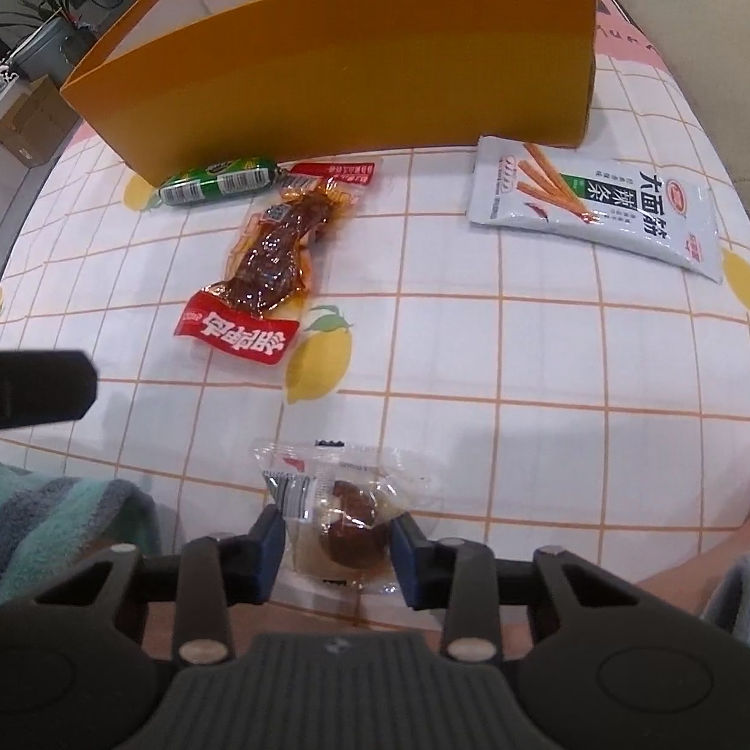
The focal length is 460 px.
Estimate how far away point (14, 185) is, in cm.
121.5
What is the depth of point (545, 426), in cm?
17.5
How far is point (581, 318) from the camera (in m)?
0.18
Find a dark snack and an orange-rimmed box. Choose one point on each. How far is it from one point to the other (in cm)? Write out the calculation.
Dark snack: at (354, 540), depth ≈ 13.5 cm
Orange-rimmed box: at (178, 89), depth ≈ 19.6 cm
Gap across the image ≈ 23.8 cm
Depth gap = 19.6 − 13.5 = 6.1 cm
Straight-line distance = √(gap across the image² + depth gap²) = √(23.8² + 6.1²) = 24.6 cm
